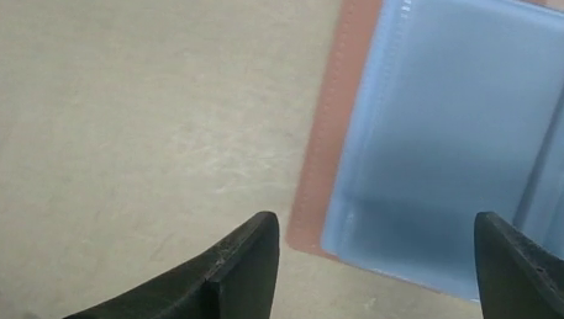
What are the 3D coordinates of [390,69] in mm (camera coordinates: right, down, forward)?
(35, -29, 168)

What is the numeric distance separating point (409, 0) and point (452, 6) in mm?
13

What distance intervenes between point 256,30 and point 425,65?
0.057 metres

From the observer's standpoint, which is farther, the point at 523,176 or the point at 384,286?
the point at 384,286

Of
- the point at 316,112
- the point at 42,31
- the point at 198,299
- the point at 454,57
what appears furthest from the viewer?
the point at 42,31

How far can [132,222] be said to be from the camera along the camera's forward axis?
218mm

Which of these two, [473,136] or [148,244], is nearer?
[473,136]

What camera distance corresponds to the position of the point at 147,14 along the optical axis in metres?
0.193

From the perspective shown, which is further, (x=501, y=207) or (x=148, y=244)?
(x=148, y=244)

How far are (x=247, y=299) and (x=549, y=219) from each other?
0.105 m

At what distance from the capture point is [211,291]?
0.310 ft

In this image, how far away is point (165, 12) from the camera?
19.1 centimetres

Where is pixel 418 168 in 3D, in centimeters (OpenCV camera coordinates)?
(4.5, 0.3, 17.2)

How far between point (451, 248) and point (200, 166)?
0.308 ft

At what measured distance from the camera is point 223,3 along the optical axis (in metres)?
0.183

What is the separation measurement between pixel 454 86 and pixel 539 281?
0.088 m

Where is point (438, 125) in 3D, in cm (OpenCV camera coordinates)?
(5.0, -1.1, 16.7)

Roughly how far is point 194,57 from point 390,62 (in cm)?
6.8

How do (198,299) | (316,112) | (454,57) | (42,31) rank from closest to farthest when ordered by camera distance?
(198,299)
(454,57)
(316,112)
(42,31)

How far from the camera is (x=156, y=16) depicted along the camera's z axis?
0.193 metres

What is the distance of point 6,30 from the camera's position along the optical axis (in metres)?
0.213

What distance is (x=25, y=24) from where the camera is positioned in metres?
0.210

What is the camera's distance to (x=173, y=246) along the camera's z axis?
215mm
